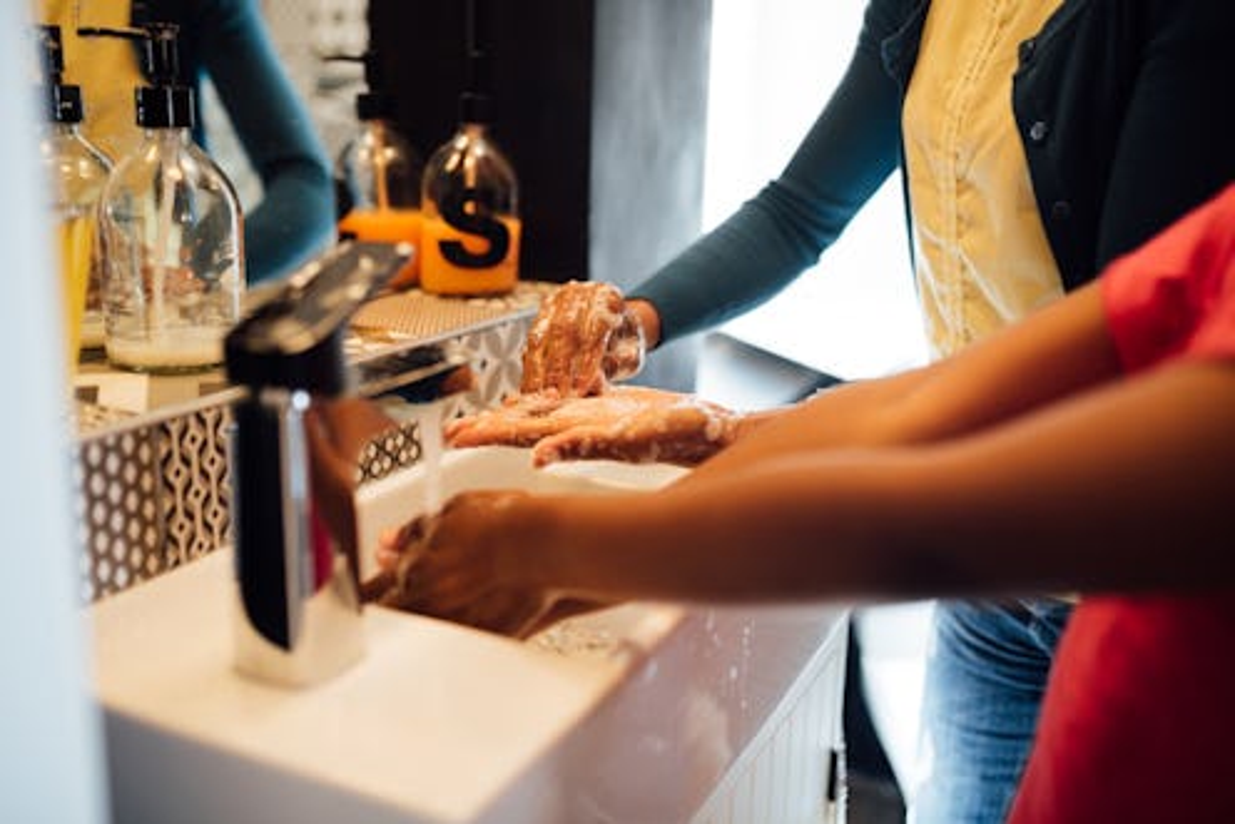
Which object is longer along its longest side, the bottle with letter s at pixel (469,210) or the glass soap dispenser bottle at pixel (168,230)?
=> the glass soap dispenser bottle
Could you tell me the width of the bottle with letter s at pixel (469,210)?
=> ~7.0 centimetres
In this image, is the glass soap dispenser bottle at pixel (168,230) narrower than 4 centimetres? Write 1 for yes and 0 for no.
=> 0
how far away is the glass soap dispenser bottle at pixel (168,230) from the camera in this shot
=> ~106.6 centimetres
